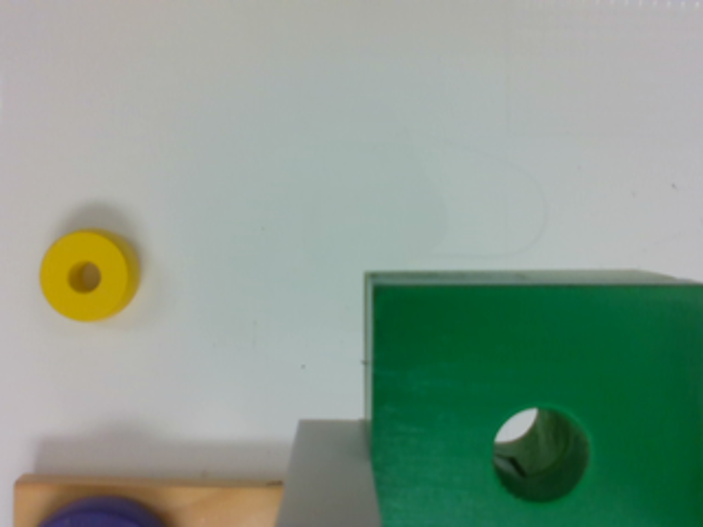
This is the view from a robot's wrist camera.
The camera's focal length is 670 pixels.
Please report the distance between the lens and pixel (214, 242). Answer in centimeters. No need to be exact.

36

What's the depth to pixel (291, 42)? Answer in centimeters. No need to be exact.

36

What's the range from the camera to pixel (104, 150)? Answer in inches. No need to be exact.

14

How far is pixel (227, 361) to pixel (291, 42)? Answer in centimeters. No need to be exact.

17

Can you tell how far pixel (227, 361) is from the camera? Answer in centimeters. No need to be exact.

36

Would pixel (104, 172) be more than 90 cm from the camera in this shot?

no

